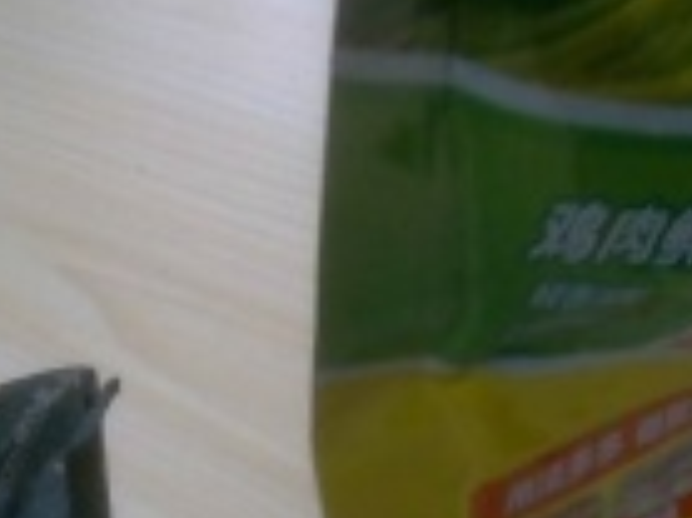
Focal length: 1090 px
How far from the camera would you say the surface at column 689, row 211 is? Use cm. 10.2 centimetres.
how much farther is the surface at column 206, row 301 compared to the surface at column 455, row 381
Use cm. 16.4 centimetres.
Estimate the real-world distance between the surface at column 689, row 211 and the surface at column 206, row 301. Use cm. 18.7 centimetres.
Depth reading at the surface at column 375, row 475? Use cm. 12.5 centimetres.
